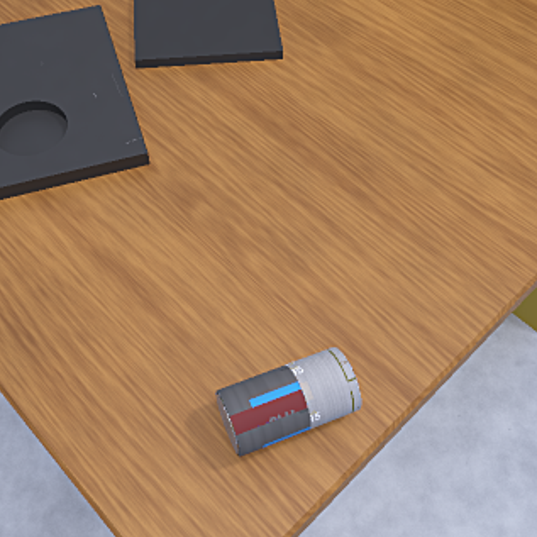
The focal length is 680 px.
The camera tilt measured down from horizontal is 59 degrees.
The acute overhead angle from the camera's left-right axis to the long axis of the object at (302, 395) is 23 degrees.
